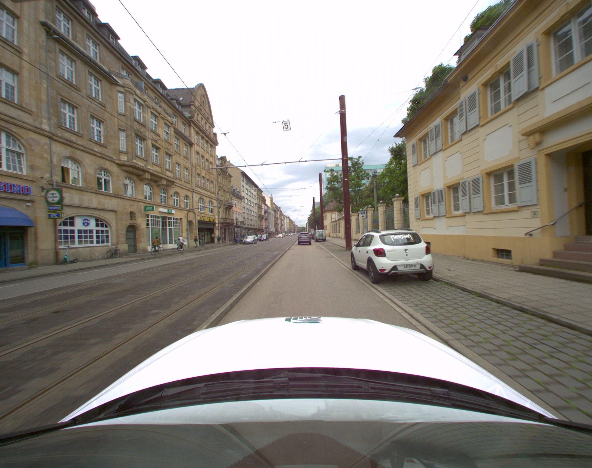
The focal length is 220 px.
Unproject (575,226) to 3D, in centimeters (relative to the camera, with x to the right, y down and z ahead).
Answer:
(759, -17, 610)

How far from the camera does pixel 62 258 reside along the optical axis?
15.0 metres

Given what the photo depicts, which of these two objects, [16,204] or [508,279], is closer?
[508,279]

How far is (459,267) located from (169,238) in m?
29.3

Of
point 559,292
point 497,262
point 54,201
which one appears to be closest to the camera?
point 559,292

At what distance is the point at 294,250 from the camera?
20292mm

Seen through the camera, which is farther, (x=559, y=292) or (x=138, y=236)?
(x=138, y=236)

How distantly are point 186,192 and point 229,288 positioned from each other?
99.7 ft

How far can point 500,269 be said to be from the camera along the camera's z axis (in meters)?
6.62

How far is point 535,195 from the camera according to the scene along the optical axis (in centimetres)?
632

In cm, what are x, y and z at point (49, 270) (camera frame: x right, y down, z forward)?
(-1395, 209, 1232)

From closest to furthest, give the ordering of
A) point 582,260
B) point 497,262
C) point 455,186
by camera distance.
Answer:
point 582,260, point 497,262, point 455,186

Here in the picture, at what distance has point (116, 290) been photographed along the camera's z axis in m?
6.11

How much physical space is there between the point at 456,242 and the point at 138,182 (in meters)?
27.1

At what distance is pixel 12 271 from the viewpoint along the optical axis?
1217 centimetres

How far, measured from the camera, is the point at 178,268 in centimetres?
1013

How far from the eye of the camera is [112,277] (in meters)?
8.47

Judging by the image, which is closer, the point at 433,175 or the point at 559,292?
the point at 559,292

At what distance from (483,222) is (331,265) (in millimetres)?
6189

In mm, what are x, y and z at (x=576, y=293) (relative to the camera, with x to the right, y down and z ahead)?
(5269, 1138, 4221)

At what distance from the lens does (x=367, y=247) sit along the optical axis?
7134mm

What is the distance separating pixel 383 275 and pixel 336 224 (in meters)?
44.8

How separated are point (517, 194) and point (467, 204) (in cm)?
210
